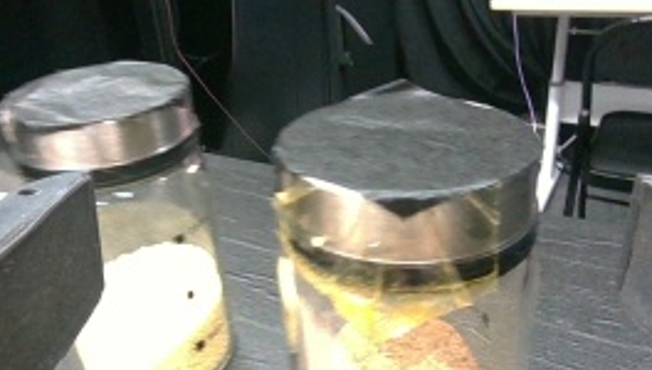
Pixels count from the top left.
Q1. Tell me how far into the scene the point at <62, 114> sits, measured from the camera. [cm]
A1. 14.1 centimetres

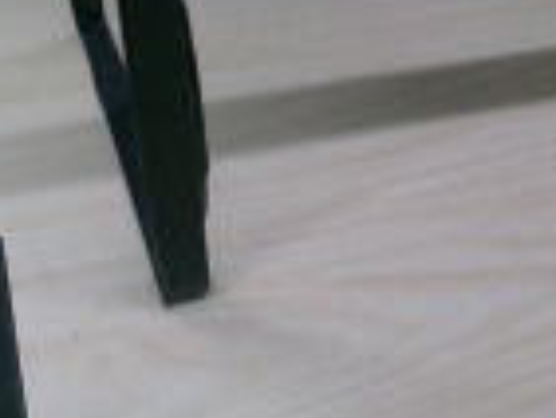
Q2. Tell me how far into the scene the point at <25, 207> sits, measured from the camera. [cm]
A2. 26.9 centimetres

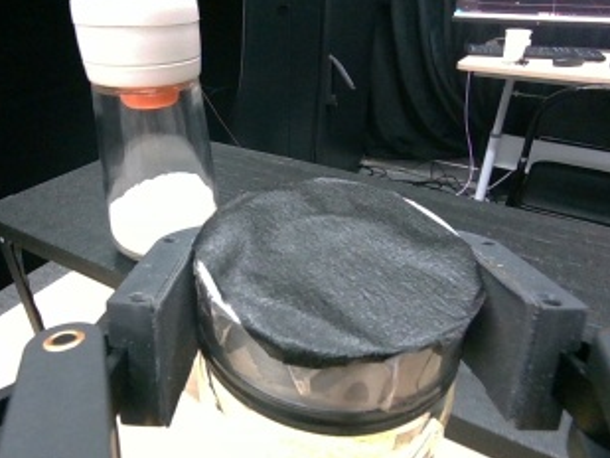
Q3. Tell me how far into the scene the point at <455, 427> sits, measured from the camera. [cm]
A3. 17.1 centimetres

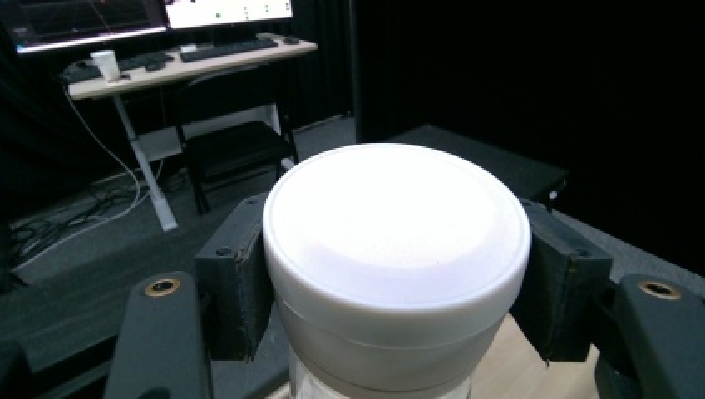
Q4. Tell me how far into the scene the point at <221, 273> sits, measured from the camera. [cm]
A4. 6.7 centimetres

